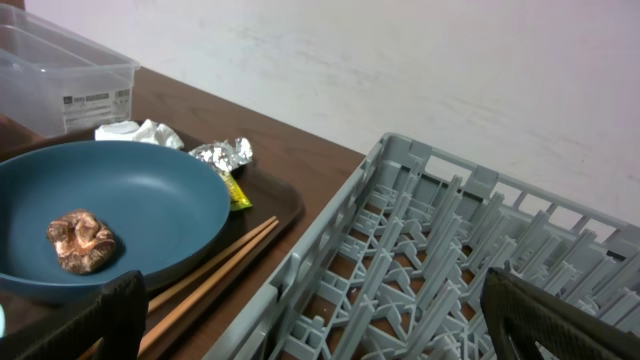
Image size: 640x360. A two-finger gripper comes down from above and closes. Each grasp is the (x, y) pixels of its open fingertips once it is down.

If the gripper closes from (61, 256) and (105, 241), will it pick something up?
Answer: No

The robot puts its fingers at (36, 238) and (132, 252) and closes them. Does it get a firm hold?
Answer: Yes

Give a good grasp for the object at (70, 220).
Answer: [[36, 262], [121, 233]]

